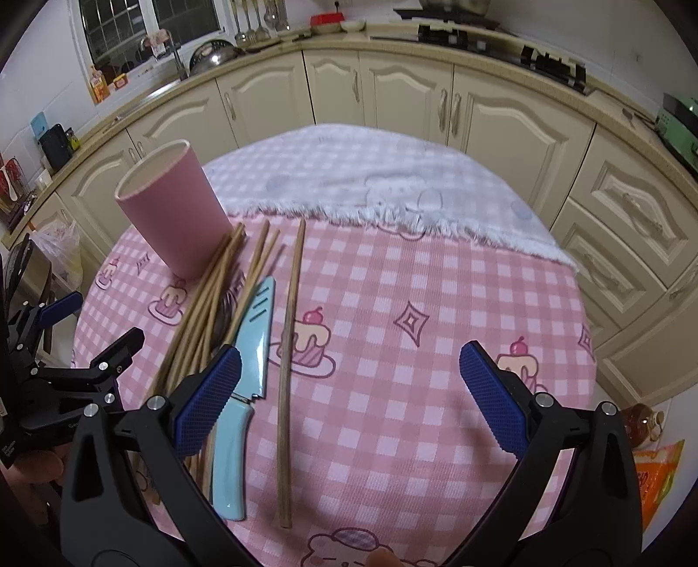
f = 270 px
distance from the empty pink cup at (175, 213) to the surface at (349, 434) is roughly 20 cm
The empty pink cup at (175, 213) lies at roughly 18 cm from the camera.
The depth of the light blue knife at (251, 362) is 17 cm.
A straight line from the white fringed cloth at (384, 182) to the round pink checked table at (415, 393) would be 21 cm long.
